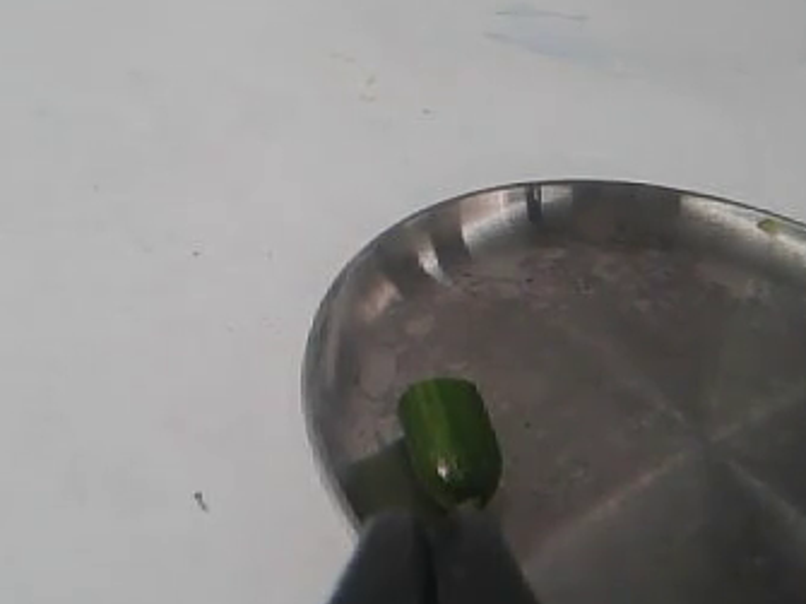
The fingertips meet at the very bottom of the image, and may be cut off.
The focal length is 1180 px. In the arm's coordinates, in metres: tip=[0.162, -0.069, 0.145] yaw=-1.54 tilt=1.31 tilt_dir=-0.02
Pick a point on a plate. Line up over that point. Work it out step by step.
Plate: at (780, 484)
Where the gripper would land: below the image
Offset right in the image: about 0.139 m
Offset up in the image: about 0.181 m
Image right, in the arm's axes = (cos(yaw), sin(yaw)) = (cos(-1.54), sin(-1.54)) = (0.031, -1.000)
Image up, in the arm's axes = (-sin(yaw), cos(yaw)) = (1.000, 0.031)
Move = offset right * image right + offset up * image up = 0.139 * (0.031, -1.000) + 0.181 * (1.000, 0.031) = (0.185, -0.133) m
Target = tip + move = (0.162, -0.069) + (0.185, -0.133) = (0.347, -0.202) m
Length of the move = sqrt(0.185^2 + (-0.133)^2) = 0.228 m
Lined up to begin with (within 0.02 m)? 0.228 >= 0.02, so no
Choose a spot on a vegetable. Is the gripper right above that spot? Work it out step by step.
Vegetable: at (448, 441)
Where the gripper would land: below the image
Offset right in the image: about 0.031 m
Offset up in the image: about 0.162 m
Image right, in the arm's axes = (cos(yaw), sin(yaw)) = (cos(-1.54), sin(-1.54)) = (0.031, -1.000)
Image up, in the arm's axes = (-sin(yaw), cos(yaw)) = (1.000, 0.031)
Move = offset right * image right + offset up * image up = 0.031 * (0.031, -1.000) + 0.162 * (1.000, 0.031) = (0.163, -0.026) m
Target = tip + move = (0.162, -0.069) + (0.163, -0.026) = (0.325, -0.095) m
Length of the move = sqrt(0.163^2 + (-0.026)^2) = 0.165 m
Lined up (within 0.02 m)? 0.165 >= 0.02, so no
